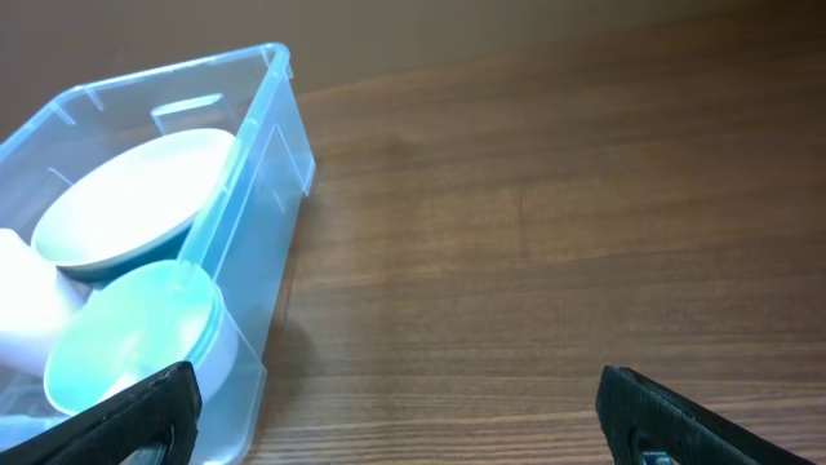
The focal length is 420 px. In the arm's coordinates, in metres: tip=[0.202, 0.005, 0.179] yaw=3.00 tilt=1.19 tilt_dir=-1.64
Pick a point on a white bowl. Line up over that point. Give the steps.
White bowl: pixel (127, 208)
Spot straight below the gripper: below the picture
Gap right in the picture ≈ -0.325 m
Gap up in the picture ≈ 0.268 m
Picture right, in the arm's axes = (cos(yaw), sin(yaw)) = (cos(3.00), sin(3.00)) = (-0.990, 0.141)
Picture up, in the arm's axes = (-sin(yaw), cos(yaw)) = (-0.141, -0.990)
Move = gap right × picture right + gap up × picture up = -0.325 × (-0.990, 0.141) + 0.268 × (-0.141, -0.990) = (0.284, -0.311) m
New position = tip + move = (0.202, 0.005) + (0.284, -0.311) = (0.486, -0.306) m
Length of the move = √(0.284² + (-0.311)²) = 0.421 m
Lined up to begin with (within 0.02 m)? 0.421 ≥ 0.02, so no
